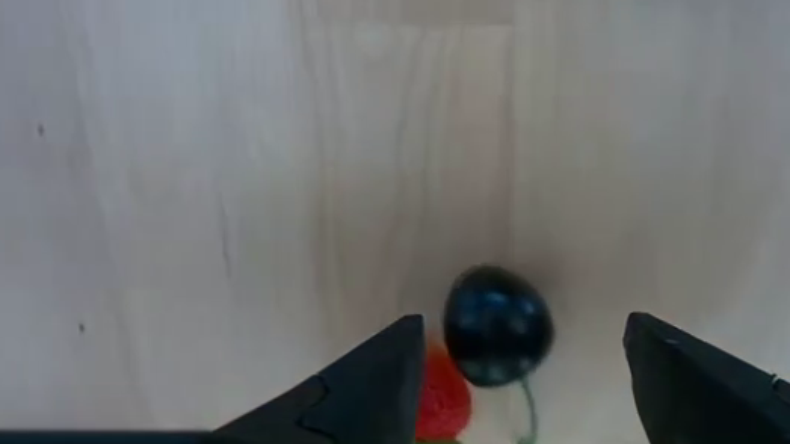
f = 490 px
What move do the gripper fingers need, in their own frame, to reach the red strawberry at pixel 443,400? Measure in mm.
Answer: 16 to the left, then 21 down, then 4 forward
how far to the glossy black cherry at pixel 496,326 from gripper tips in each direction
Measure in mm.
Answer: 4 to the left, then 1 up, then 2 forward
